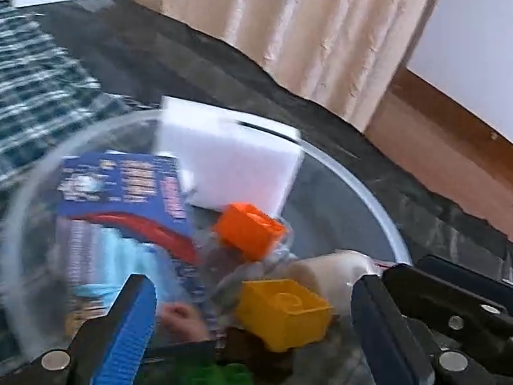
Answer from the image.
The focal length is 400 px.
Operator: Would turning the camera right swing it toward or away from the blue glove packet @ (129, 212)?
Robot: away from
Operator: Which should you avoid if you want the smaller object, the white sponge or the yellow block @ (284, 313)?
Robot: the white sponge
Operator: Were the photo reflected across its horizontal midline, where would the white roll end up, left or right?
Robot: right
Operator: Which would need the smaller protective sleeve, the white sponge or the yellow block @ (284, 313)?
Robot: the yellow block
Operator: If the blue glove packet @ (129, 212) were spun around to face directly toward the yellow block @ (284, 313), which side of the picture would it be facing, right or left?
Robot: right
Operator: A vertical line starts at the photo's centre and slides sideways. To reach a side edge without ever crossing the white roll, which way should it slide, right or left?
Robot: left
